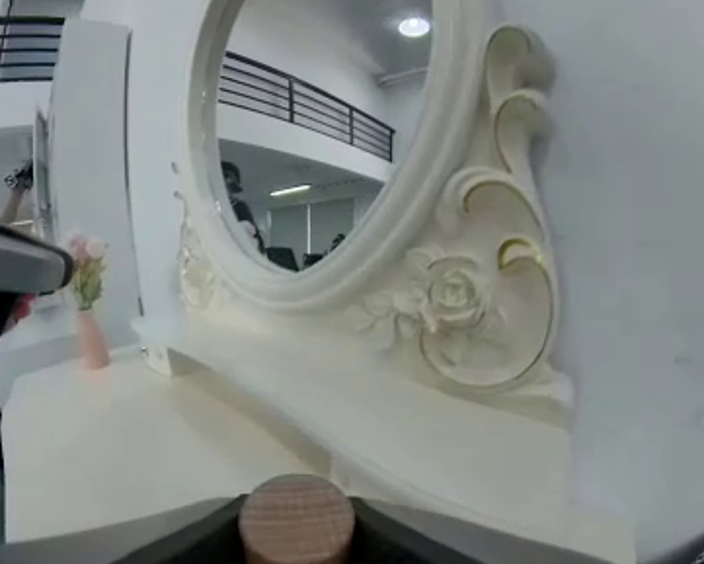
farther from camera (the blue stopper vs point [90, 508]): no blue stopper in this image
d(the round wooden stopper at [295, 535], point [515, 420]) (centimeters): 24.8
